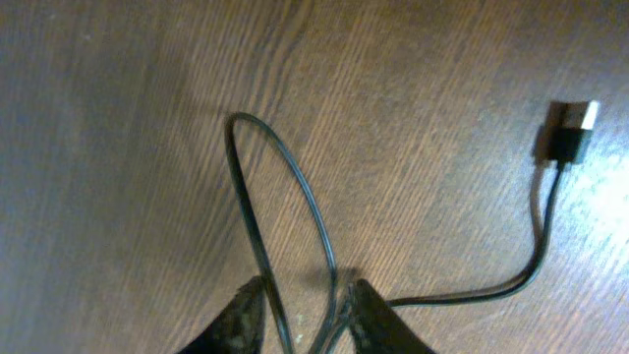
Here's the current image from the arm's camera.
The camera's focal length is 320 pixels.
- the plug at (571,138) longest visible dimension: 3.0 centimetres
